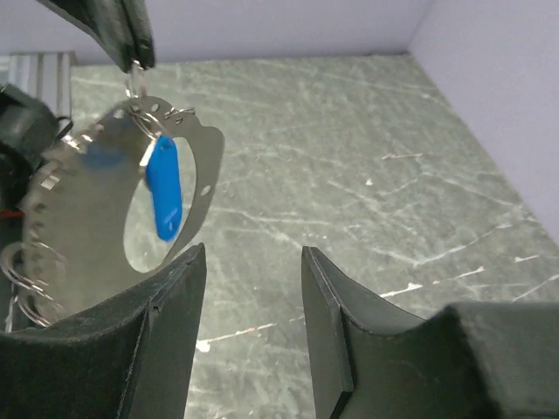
the surface at (479,44) range from camera (inches) ... 28.0
line length the surface at (418,278) to the surface at (479,44) (inches) ... 18.7
deeper object, the surface at (418,278) vs the surface at (532,51) ... surface at (532,51)
camera-to-surface at (235,123) distance (inches) ... 24.7
the surface at (264,78) depth from viewpoint (inches) ... 27.9
z offset the surface at (470,234) from the surface at (360,306) (inches) ... 20.1
the surface at (235,123) to the surface at (360,306) straight line (inches) ... 22.7
